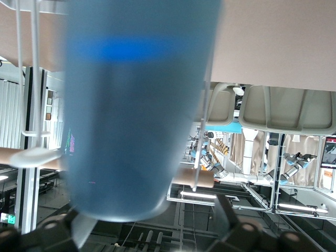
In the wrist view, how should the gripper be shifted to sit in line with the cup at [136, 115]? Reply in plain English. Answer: 4 mm to the left and 74 mm up.
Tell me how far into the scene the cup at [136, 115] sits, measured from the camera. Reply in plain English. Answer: It's 87 mm away.
